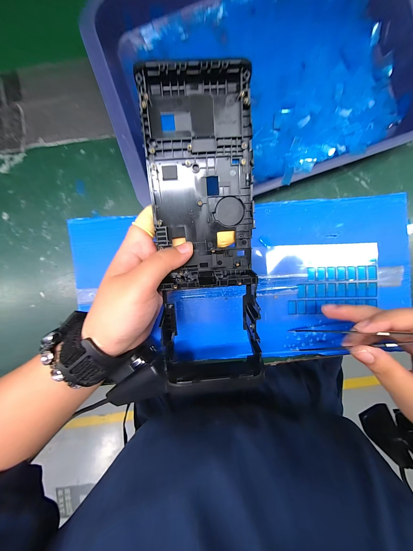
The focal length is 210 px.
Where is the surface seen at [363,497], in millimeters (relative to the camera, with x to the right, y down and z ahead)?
(103, 146, 135)

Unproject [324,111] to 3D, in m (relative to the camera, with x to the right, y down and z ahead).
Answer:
(0.113, -0.156, 0.196)

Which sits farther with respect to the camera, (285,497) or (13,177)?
(13,177)

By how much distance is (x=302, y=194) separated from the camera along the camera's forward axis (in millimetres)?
207

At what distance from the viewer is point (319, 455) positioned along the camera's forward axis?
0.526ft

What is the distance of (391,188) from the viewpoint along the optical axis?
0.669ft

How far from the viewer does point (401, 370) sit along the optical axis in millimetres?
144

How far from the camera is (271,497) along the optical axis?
0.137 meters

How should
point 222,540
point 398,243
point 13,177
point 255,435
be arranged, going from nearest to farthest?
1. point 222,540
2. point 255,435
3. point 398,243
4. point 13,177

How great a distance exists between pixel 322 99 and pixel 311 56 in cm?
4.3

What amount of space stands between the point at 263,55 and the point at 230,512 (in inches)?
14.50

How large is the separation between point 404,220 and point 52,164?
1.163 ft

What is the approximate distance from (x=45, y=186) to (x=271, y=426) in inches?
12.77

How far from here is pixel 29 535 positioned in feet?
0.454

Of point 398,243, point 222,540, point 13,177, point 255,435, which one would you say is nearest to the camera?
point 222,540

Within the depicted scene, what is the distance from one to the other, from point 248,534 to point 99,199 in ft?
0.933

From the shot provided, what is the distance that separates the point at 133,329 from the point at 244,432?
131 millimetres

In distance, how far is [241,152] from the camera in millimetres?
146

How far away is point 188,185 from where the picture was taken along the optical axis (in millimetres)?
151

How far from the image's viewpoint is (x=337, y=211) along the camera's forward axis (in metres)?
0.199

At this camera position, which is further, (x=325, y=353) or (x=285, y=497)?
(x=325, y=353)

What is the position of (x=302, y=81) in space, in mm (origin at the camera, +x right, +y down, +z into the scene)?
(92, -186, 197)
